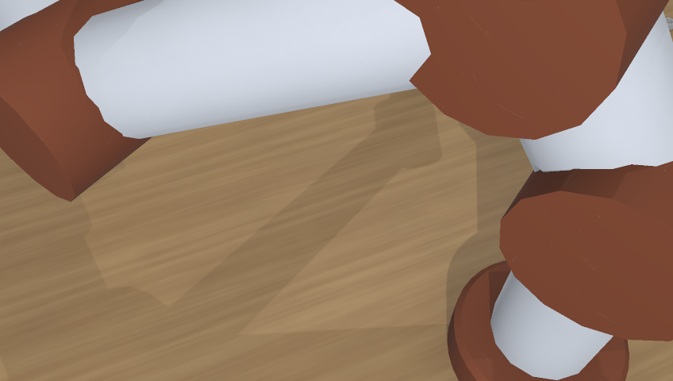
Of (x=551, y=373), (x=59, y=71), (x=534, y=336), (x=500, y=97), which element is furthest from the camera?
(x=551, y=373)

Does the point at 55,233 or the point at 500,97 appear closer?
the point at 500,97

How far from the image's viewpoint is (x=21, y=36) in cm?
25.8

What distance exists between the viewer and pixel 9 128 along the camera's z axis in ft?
0.88

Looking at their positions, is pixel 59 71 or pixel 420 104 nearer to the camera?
pixel 59 71

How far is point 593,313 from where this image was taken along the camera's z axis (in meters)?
0.25

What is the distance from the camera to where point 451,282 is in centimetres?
41.9

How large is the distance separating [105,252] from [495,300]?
291mm

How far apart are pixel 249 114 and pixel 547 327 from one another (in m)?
0.19

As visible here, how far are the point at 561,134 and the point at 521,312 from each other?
134 millimetres

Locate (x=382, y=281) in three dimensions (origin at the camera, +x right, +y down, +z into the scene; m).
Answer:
(0.034, 0.067, 0.420)

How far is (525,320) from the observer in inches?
12.21

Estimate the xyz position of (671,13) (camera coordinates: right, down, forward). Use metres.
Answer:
(0.370, -0.195, 0.626)

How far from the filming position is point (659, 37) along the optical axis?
0.643 ft

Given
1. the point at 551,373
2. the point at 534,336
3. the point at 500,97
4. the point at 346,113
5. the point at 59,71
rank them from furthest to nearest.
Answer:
1. the point at 346,113
2. the point at 551,373
3. the point at 534,336
4. the point at 59,71
5. the point at 500,97

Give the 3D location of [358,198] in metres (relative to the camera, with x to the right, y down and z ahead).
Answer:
(0.018, 0.007, 0.467)

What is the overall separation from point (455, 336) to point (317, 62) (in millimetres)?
218

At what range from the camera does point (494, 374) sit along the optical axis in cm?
34.2

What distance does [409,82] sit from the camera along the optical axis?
0.726ft

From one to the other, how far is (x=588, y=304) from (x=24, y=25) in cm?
28.4

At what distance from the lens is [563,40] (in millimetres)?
170

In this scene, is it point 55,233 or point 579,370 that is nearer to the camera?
point 579,370

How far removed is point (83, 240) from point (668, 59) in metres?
0.41
